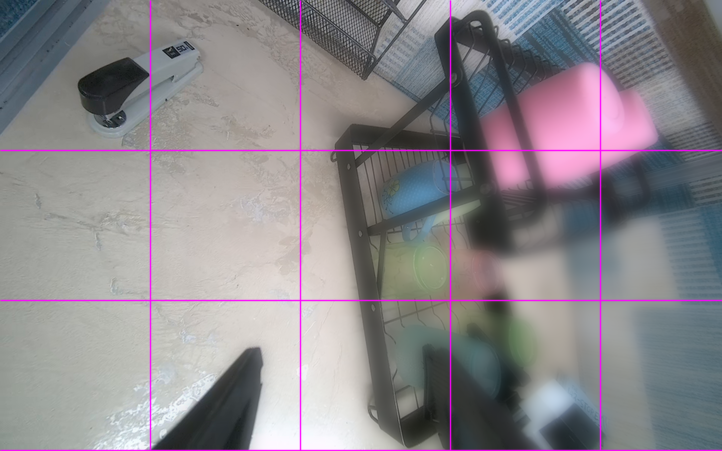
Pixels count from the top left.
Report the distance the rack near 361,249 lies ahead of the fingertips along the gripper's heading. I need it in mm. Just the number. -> 246
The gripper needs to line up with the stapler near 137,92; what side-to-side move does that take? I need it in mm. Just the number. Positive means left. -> 239
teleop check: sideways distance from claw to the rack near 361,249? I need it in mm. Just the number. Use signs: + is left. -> -18
